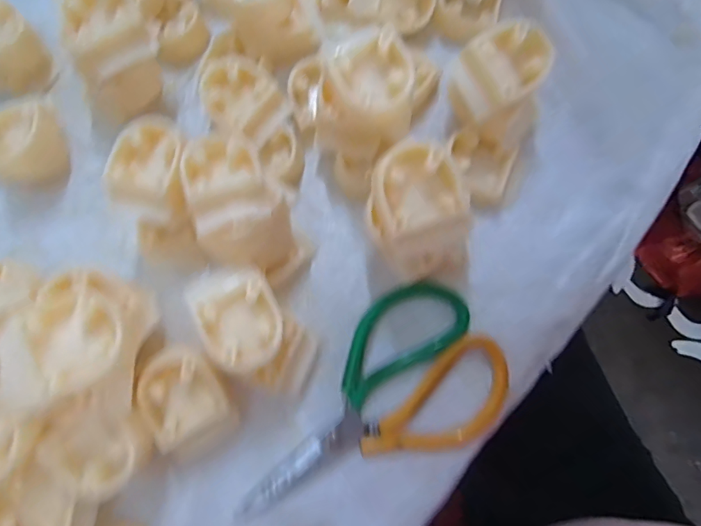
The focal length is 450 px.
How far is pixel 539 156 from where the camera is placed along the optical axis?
13.55 inches

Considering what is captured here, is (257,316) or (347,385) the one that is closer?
(257,316)

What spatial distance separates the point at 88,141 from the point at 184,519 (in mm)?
282

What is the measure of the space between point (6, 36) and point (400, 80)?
30.0cm

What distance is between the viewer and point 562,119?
349mm

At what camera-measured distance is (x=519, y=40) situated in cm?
29.7

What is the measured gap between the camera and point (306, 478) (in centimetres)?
28.2

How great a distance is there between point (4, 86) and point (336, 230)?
0.285 m

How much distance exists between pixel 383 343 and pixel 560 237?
149mm

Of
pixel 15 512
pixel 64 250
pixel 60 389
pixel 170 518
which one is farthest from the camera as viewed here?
pixel 64 250

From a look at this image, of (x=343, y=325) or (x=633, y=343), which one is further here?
(x=633, y=343)

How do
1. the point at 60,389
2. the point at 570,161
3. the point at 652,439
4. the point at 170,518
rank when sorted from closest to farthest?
1. the point at 60,389
2. the point at 170,518
3. the point at 570,161
4. the point at 652,439

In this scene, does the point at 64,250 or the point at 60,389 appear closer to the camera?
the point at 60,389

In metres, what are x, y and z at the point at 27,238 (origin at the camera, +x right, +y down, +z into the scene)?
(-0.240, -0.018, 0.316)

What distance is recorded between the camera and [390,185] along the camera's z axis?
25.6 centimetres

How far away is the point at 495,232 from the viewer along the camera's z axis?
12.90 inches

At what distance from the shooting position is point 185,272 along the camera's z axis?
310mm

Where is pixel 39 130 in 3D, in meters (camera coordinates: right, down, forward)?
(-0.222, -0.094, 0.304)

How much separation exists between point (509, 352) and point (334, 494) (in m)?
0.147

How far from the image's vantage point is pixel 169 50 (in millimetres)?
341

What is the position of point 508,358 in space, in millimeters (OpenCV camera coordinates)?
(105, 64, 311)

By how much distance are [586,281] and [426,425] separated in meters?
0.149

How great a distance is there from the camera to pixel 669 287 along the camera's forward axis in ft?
3.496
